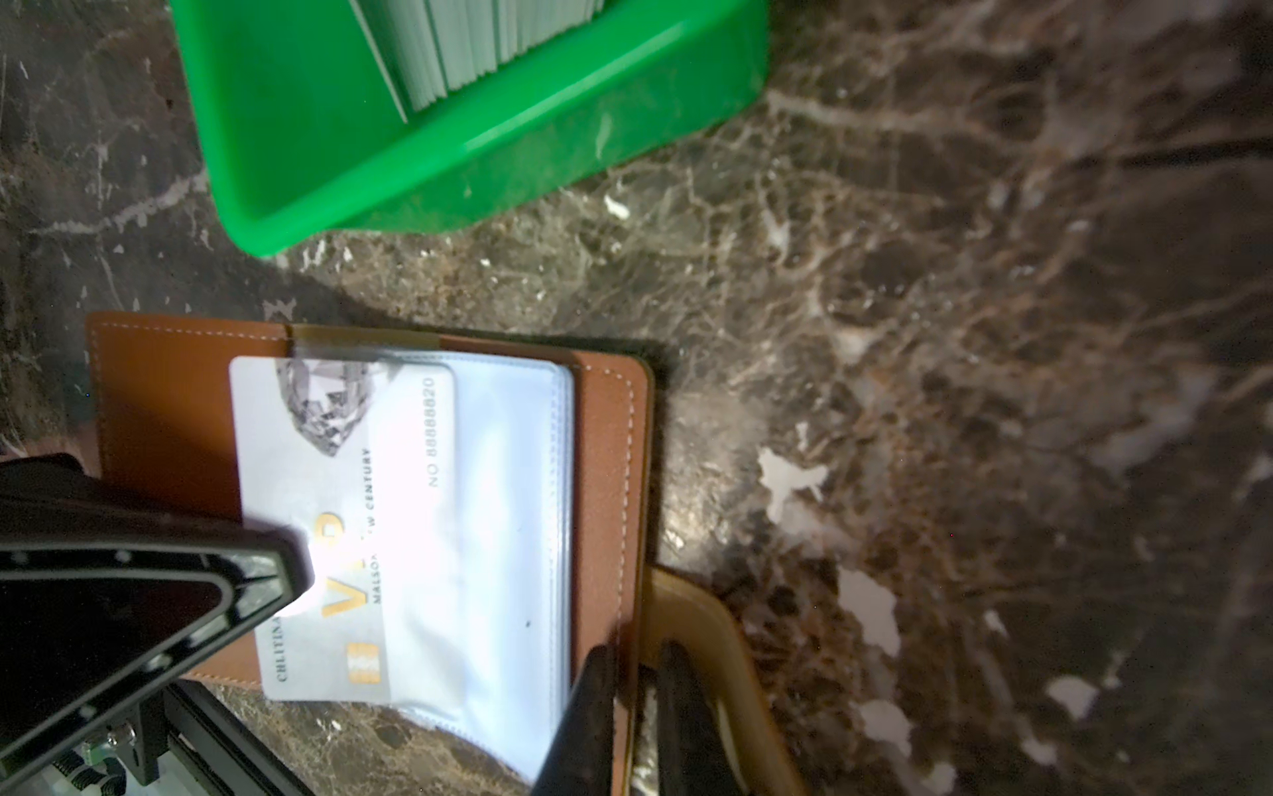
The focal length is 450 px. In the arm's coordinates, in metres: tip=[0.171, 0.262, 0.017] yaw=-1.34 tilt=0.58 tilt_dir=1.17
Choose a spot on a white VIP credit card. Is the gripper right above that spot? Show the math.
White VIP credit card: pixel (342, 429)
Spot straight below the gripper: (629, 665)
Error right in the image ~ -0.070 m
Error up in the image ~ 0.045 m
Image right, in the arm's axes = (cos(yaw), sin(yaw)) = (cos(-1.34), sin(-1.34)) = (0.229, -0.973)
Image up, in the arm's axes = (-sin(yaw), cos(yaw)) = (0.973, 0.229)
Move = error right * image right + error up * image up = -0.070 * (0.229, -0.973) + 0.045 * (0.973, 0.229) = (0.028, 0.078) m
New position = tip + move = (0.171, 0.262) + (0.028, 0.078) = (0.199, 0.340) m
Distance to move = sqrt(0.028**2 + 0.078**2) = 0.083 m
Lined up (within 0.02 m)? 0.083 >= 0.02, so no
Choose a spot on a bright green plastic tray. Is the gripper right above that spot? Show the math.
Bright green plastic tray: pixel (315, 158)
Spot straight below the gripper: (629, 665)
Error right in the image ~ -0.054 m
Error up in the image ~ 0.097 m
Image right, in the arm's axes = (cos(yaw), sin(yaw)) = (cos(-1.34), sin(-1.34)) = (0.229, -0.973)
Image up, in the arm's axes = (-sin(yaw), cos(yaw)) = (0.973, 0.229)
Move = error right * image right + error up * image up = -0.054 * (0.229, -0.973) + 0.097 * (0.973, 0.229) = (0.082, 0.075) m
New position = tip + move = (0.171, 0.262) + (0.082, 0.075) = (0.253, 0.337) m
Distance to move = sqrt(0.082**2 + 0.075**2) = 0.111 m
Lined up (within 0.02 m)? 0.111 >= 0.02, so no
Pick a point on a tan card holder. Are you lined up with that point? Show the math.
Tan card holder: pixel (161, 360)
Spot straight below the gripper: (629, 665)
Error right in the image ~ -0.121 m
Error up in the image ~ 0.060 m
Image right, in the arm's axes = (cos(yaw), sin(yaw)) = (cos(-1.34), sin(-1.34)) = (0.229, -0.973)
Image up, in the arm's axes = (-sin(yaw), cos(yaw)) = (0.973, 0.229)
Move = error right * image right + error up * image up = -0.121 * (0.229, -0.973) + 0.060 * (0.973, 0.229) = (0.031, 0.131) m
New position = tip + move = (0.171, 0.262) + (0.031, 0.131) = (0.202, 0.393) m
Distance to move = sqrt(0.031**2 + 0.131**2) = 0.135 m
Lined up (within 0.02 m)? 0.135 >= 0.02, so no
